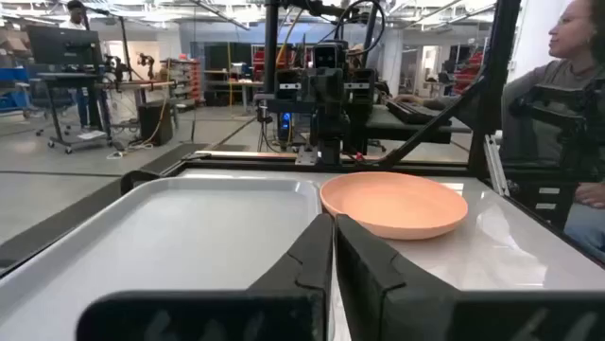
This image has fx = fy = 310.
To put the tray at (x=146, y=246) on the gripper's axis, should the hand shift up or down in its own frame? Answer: Down
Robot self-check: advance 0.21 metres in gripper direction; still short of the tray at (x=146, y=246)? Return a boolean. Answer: True
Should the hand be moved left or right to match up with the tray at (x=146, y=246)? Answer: left
